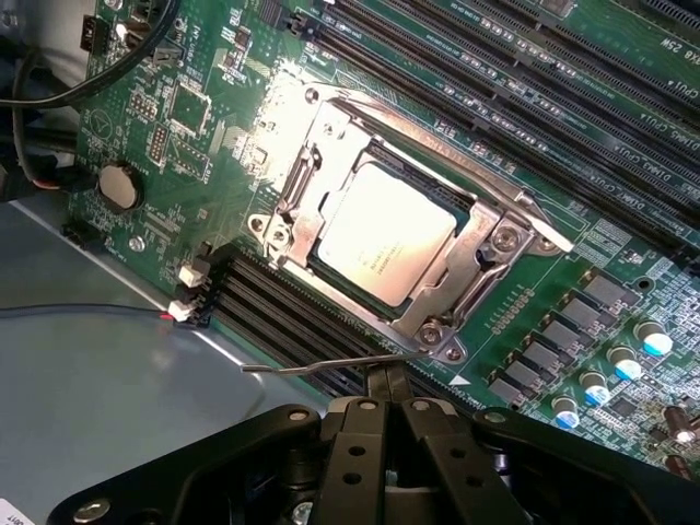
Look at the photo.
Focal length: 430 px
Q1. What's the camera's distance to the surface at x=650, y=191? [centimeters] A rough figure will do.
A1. 12 cm.

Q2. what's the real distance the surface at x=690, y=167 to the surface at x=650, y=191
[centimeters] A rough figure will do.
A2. 1 cm.

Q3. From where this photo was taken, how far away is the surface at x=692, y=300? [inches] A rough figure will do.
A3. 5 in.

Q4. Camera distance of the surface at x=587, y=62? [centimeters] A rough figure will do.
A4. 12 cm.

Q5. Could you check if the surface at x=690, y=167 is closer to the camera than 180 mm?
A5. Yes.

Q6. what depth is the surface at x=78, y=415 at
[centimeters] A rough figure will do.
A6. 15 cm.

